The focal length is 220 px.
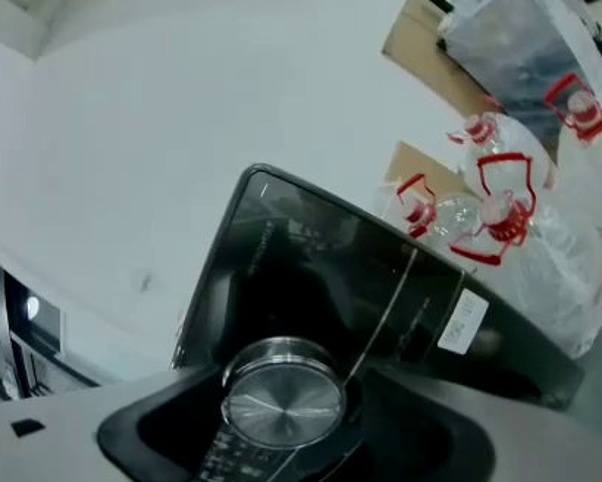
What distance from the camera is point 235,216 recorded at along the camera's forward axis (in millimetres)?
99

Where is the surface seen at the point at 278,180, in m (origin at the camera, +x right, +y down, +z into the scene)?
(-0.010, -0.028, 0.101)

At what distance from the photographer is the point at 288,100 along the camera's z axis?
2.591 feet

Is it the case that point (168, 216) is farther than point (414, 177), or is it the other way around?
point (168, 216)

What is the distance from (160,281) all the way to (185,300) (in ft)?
0.447

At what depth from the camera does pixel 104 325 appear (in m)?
0.812

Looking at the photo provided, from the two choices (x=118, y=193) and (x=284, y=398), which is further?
(x=118, y=193)

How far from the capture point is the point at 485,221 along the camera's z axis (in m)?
0.327

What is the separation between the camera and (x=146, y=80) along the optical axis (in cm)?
68.5

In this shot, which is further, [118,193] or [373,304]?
[118,193]

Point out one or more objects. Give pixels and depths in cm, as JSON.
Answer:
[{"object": "round silver dial", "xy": [285, 400], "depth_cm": 8.7}]

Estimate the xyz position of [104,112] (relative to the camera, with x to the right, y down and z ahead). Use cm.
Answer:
(-80.9, -56.5, 67.5)

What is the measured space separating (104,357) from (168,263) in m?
1.021

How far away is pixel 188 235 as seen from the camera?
2.688ft

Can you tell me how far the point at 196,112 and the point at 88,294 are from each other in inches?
38.08

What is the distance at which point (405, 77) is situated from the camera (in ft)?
2.747

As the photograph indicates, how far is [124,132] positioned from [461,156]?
1.508 m

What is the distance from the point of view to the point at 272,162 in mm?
820
